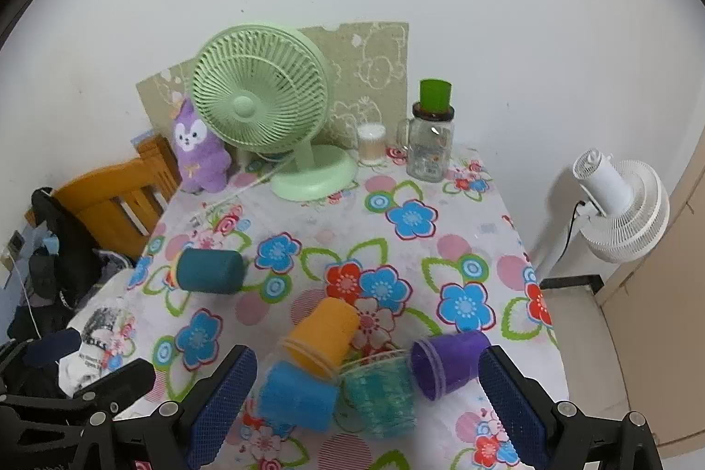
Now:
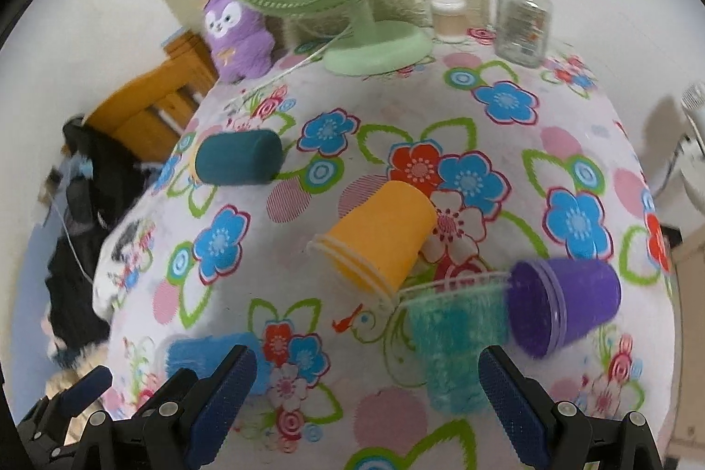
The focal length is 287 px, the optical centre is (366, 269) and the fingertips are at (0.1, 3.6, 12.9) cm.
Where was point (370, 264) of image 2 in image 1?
[319, 353]
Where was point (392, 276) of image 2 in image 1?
[333, 360]
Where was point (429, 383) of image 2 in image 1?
[366, 427]
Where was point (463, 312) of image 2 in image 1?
[378, 375]
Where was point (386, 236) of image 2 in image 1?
[327, 335]
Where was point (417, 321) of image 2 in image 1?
[351, 385]
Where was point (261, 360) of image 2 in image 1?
[243, 425]
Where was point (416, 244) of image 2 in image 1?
[347, 339]
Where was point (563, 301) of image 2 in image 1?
[441, 363]
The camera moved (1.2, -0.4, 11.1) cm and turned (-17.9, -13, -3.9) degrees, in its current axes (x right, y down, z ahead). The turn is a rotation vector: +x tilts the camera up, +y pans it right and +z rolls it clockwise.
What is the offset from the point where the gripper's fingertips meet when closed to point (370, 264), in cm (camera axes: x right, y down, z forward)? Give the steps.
Same point in image 1: (319, 353)
Lens distortion: too large to triangulate
Depth by eye ≈ 16.9 cm
Right of the camera = (x − centre x) × depth ÷ focal length = (370 − 366) × 16.9 ÷ 287 = 0.2 cm
Down from the camera = (y − centre y) × depth ÷ focal length = (264 − 269) × 16.9 ÷ 287 = -0.3 cm
Offset = (right, down, depth) − fingertips = (0.2, -0.3, 16.9) − (0.1, 3.6, 12.9) = (0.1, -3.9, 4.0) cm
Between the fingers? no
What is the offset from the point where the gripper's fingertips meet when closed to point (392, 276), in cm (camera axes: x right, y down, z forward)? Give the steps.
Same point in image 1: (333, 360)
Lens distortion: too large to triangulate
Depth by eye ≈ 17.7 cm
Right of the camera = (x − centre x) × depth ÷ focal length = (392 − 366) × 17.7 ÷ 287 = 1.6 cm
Down from the camera = (y − centre y) × depth ÷ focal length = (276 − 269) × 17.7 ÷ 287 = 0.4 cm
Offset = (right, down, depth) − fingertips = (1.6, 0.4, 17.7) − (0.1, 3.6, 12.9) = (1.5, -3.2, 4.8) cm
Between the fingers? no
